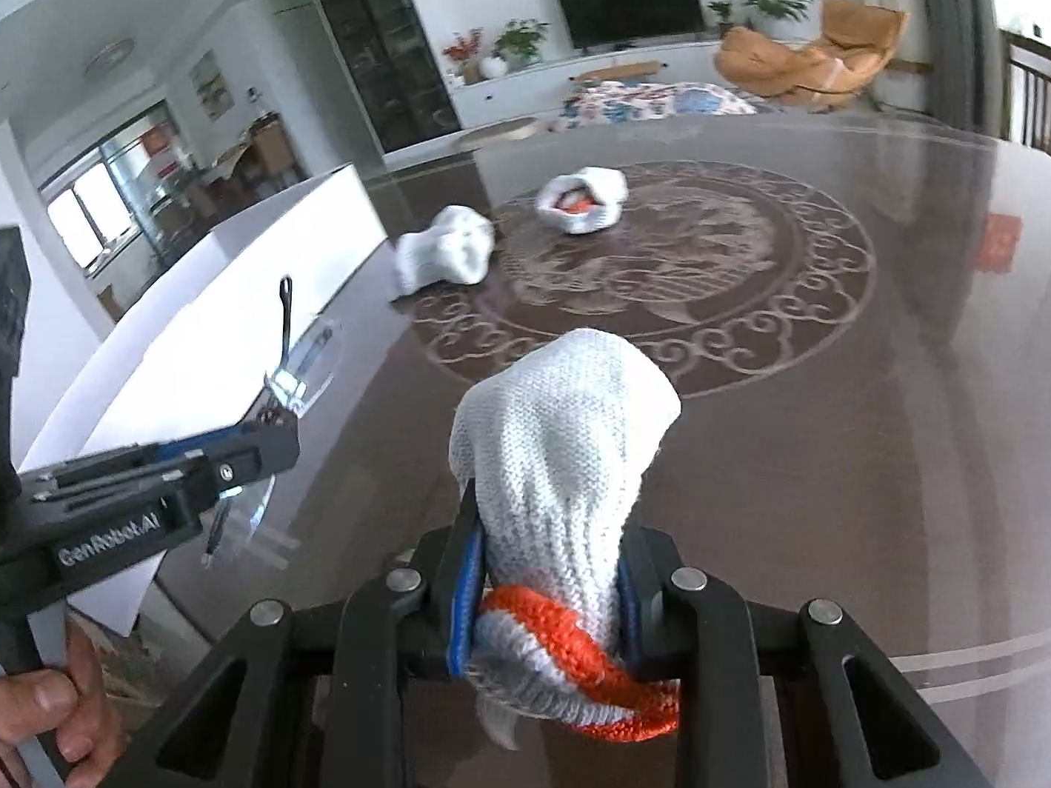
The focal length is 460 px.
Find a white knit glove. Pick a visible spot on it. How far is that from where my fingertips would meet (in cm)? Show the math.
Where the fingertips would meet: at (546, 503), depth ≈ 12.9 cm
White knit glove: at (454, 250), depth ≈ 30.9 cm
Ahead = object depth - fingertip depth = 30.9 - 12.9 = 18.0 cm
Right of the fingertips ≈ -6.3 cm
Down from the fingertips ≈ -12.6 cm
Distance = √(ahead² + right² + down²) = √(18.0² + (-6.3)² + (-12.6)²) = 22.9 cm
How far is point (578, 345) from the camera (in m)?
0.122
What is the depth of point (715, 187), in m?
0.360
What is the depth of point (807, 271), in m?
0.250
